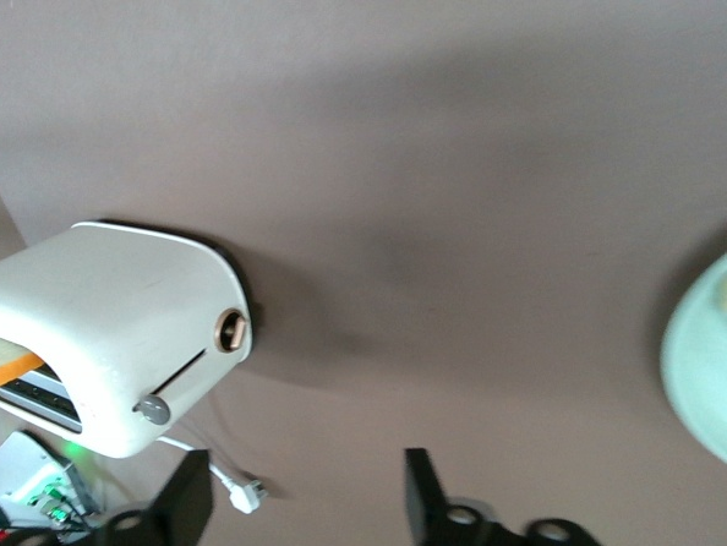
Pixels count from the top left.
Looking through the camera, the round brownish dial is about 0.409 metres away.
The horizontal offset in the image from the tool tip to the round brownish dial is 0.086 metres left.
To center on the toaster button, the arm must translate left.
